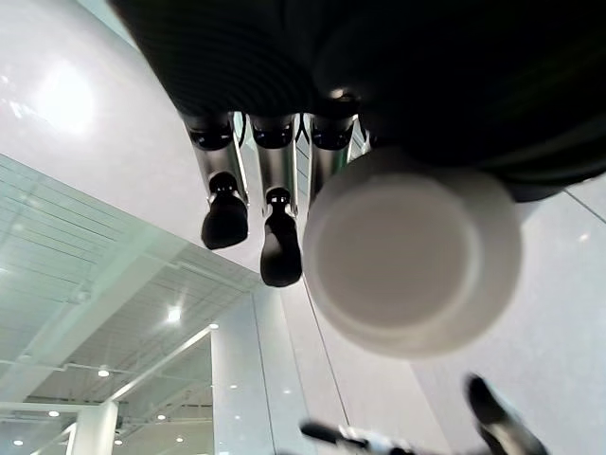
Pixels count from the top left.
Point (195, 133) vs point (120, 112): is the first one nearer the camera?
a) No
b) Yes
b
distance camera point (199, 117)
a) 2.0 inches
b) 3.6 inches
b
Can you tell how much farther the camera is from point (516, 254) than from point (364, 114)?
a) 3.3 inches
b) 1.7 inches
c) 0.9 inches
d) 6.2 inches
c
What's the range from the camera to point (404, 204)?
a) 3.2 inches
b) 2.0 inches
a
